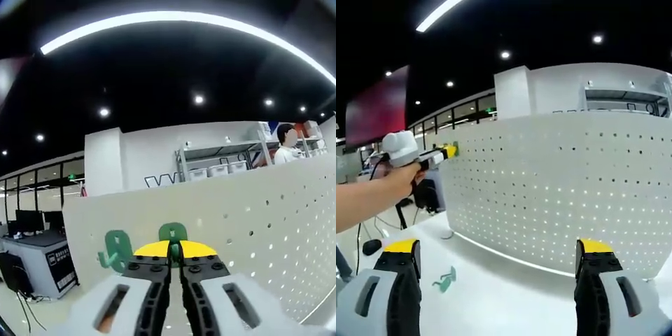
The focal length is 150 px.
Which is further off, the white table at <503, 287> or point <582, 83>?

Point <582, 83>.

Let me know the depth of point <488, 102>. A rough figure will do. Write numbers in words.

Three hundred seventy centimetres.

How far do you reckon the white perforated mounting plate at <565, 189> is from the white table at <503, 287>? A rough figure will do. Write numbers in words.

Twenty-seven centimetres.

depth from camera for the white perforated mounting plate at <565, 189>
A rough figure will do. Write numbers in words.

Twenty-six centimetres.

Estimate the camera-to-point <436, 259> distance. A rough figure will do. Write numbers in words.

Thirty-six centimetres.

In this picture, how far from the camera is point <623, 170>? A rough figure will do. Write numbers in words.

Nineteen centimetres.

